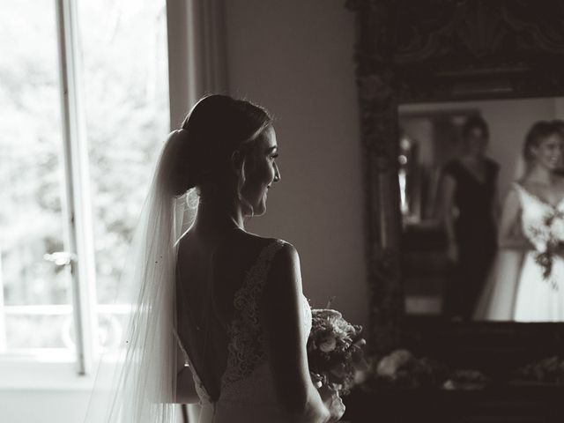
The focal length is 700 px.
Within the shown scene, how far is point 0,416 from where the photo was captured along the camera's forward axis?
4.02 m

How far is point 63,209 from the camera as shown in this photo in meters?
4.03

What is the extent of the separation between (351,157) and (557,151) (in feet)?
3.20

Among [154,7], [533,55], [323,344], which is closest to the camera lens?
[323,344]

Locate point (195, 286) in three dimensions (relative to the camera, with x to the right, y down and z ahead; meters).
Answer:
(-0.22, 0.19, 1.79)

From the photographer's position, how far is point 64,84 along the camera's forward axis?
381 cm

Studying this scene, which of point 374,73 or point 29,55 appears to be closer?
point 374,73

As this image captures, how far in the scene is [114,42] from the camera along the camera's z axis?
3.97m

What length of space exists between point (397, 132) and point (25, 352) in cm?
256

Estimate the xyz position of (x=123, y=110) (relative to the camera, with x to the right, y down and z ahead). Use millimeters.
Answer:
(-896, -572, 3992)

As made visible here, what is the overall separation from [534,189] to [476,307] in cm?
61

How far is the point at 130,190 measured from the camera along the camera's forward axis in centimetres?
403

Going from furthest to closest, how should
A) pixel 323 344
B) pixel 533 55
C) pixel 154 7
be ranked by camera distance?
1. pixel 154 7
2. pixel 533 55
3. pixel 323 344

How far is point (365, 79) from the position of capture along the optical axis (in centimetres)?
335

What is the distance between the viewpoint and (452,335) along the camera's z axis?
3357 millimetres

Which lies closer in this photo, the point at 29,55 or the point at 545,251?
the point at 545,251

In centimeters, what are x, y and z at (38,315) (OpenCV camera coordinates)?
(-146, 62, 421)

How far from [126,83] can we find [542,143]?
7.37ft

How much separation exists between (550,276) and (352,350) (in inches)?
66.1

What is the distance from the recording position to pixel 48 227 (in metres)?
4.10

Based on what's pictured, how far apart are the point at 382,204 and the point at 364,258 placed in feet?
1.11

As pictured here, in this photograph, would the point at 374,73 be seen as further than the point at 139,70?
No

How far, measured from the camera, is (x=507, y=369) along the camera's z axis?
329cm
